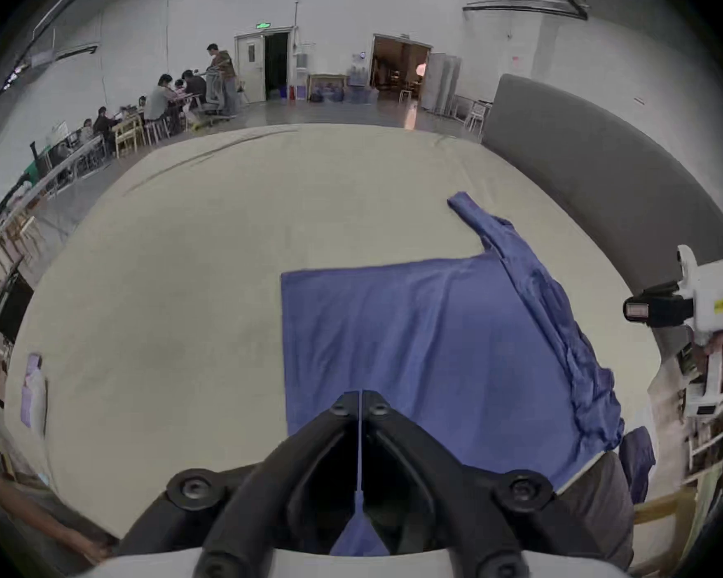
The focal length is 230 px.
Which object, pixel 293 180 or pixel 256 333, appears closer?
pixel 256 333

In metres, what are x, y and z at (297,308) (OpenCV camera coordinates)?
(-0.088, 0.026, 0.315)

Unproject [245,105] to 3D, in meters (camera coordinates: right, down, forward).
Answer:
(-2.992, -4.798, 4.361)

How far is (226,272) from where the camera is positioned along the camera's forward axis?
343mm

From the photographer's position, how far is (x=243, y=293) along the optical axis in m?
0.323

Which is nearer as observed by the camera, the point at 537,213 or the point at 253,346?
the point at 253,346

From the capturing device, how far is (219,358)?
0.842 feet

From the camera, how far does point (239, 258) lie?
14.36 inches

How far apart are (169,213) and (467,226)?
0.726 metres

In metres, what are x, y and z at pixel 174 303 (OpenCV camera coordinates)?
(-0.294, 0.023, 0.293)

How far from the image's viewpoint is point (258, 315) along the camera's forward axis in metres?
0.304

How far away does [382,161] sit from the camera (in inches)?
26.90

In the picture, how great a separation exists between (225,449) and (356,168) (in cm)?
69.6

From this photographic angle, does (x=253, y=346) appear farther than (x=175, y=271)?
No

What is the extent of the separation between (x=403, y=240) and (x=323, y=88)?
20.298ft

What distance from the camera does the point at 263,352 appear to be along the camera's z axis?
10.69 inches

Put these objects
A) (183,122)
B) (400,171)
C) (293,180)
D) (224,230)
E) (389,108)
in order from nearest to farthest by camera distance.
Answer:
(224,230)
(293,180)
(400,171)
(183,122)
(389,108)

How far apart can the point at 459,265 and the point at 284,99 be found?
6.951 metres

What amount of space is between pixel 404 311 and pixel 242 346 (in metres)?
0.225

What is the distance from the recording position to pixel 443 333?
0.312 m

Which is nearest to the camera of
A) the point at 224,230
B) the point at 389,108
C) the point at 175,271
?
the point at 175,271

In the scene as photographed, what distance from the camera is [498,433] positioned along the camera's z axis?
22.5cm

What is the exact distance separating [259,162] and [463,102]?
6.841 metres
